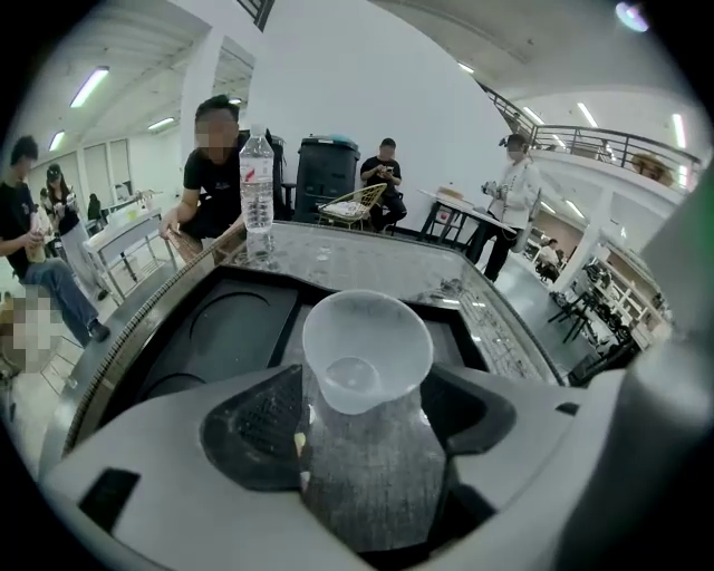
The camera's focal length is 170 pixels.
Prompt: Next: the spot at (354, 315) or the spot at (240, 287), which is closer to the camera?
Response: Going with the spot at (354, 315).

Prompt: Compute the depth of the spot at (411, 364) in camera coordinates.
Response: Estimated at 3.5 in.

Prompt: Which is nearer to us in this shot, the spot at (328, 250) or the spot at (247, 346)?
Response: The closer one is the spot at (247, 346).

